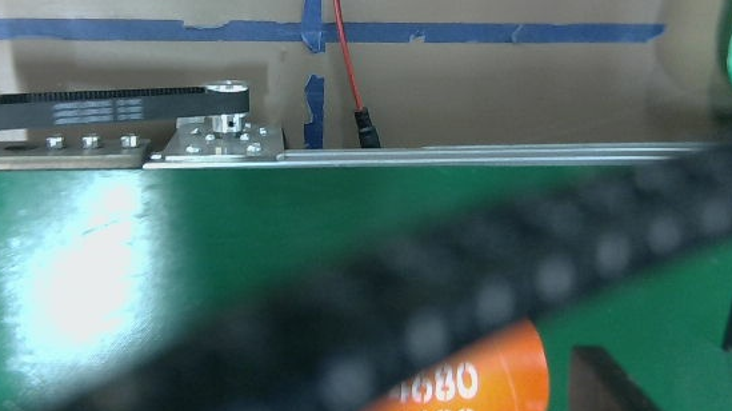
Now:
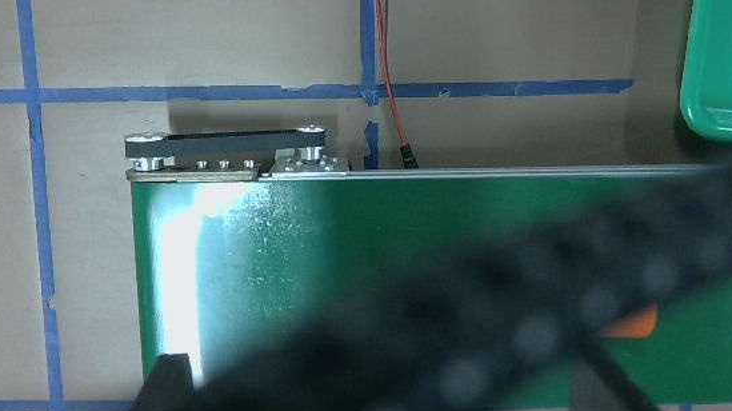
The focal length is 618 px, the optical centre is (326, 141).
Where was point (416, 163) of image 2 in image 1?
[377, 135]
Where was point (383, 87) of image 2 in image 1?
[332, 27]
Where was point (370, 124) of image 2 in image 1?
[313, 80]
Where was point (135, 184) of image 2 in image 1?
out of view
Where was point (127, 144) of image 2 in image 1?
out of view
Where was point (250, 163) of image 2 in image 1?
[130, 140]
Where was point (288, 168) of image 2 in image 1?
[192, 148]
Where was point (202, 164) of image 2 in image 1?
[54, 142]
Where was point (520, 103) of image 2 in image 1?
[518, 53]
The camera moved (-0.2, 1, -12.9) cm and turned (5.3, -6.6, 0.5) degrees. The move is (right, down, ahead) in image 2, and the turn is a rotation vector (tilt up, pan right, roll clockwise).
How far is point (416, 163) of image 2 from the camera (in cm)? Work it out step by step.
Match in image 1: (377, 135)
Lens distortion: small
Without the rotation = (377, 135) rotated by (-5.3, 6.6, -0.5) degrees = (450, 192)
Disparity in x = 450 - 416 = 34 px
Pixels from centre = 450 - 326 = 124 px
Depth = (focal length × move right - pixels from centre × move ahead) / disparity = (618 × (-0.2) - 124 × (-12.9)) / 34 = (-123.6 - (-1599.6)) / 34 = 1476 / 34 = 43.4 cm
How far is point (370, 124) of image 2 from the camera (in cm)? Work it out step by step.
Match in image 1: (313, 80)
Lens distortion: small
Without the rotation = (313, 80) rotated by (-5.3, 6.6, -0.5) degrees = (384, 137)
Disparity in x = 384 - 370 = 14 px
Pixels from centre = 384 - 326 = 58 px
Depth = (focal length × move right - pixels from centre × move ahead) / disparity = (618 × (-0.2) - 58 × (-12.9)) / 14 = (-123.6 - (-748.2)) / 14 = 624.6 / 14 = 44.6 cm
